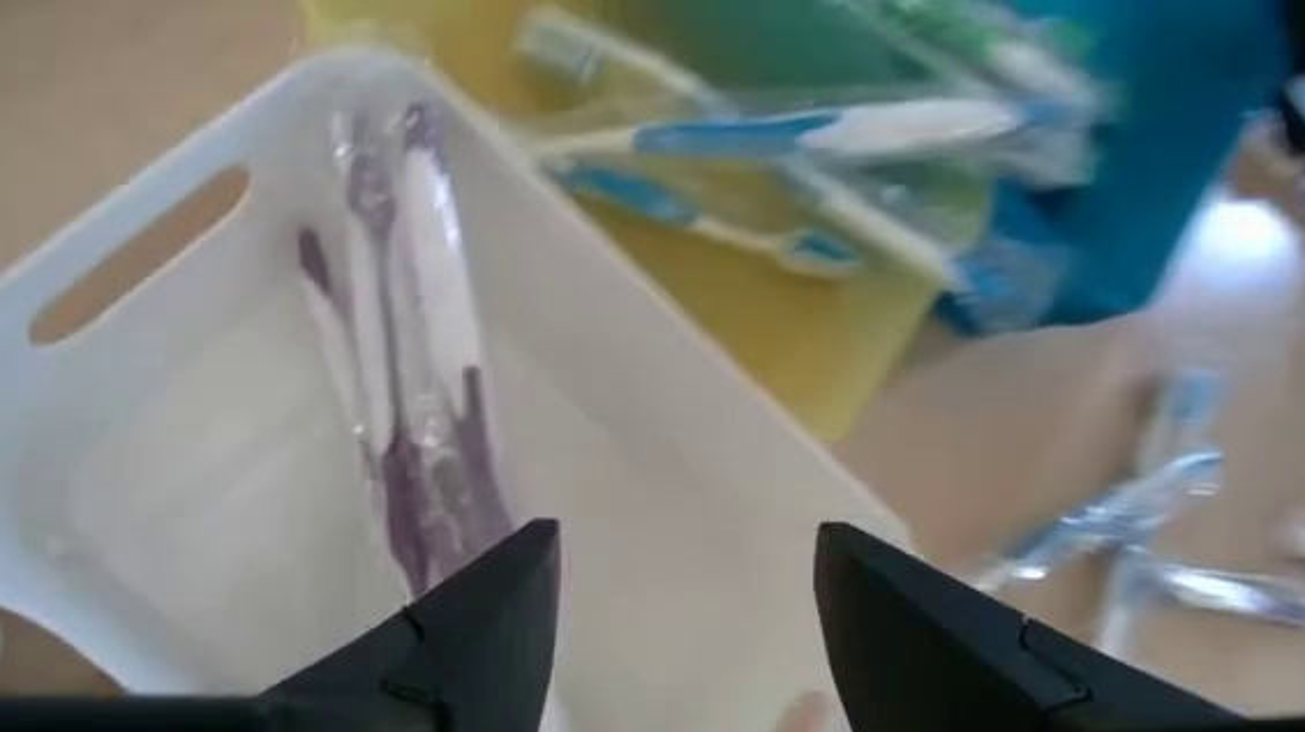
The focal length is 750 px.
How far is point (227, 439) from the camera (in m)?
0.209
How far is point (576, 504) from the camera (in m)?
0.239
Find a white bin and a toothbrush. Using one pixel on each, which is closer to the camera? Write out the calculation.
White bin: pixel (114, 476), depth ≈ 19.9 cm
Toothbrush: pixel (802, 250), depth ≈ 27.5 cm
Compare the depths: 19.9 < 27.5
Answer: white bin
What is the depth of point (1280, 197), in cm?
40.3
